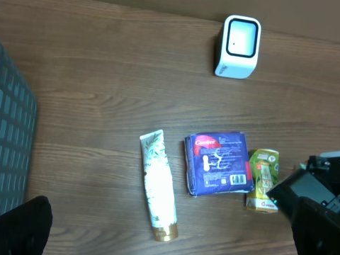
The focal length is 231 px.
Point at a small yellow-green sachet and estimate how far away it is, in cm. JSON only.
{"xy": [262, 179], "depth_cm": 48.9}
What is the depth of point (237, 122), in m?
0.557
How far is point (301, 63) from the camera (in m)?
0.630
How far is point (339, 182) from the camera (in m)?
0.344
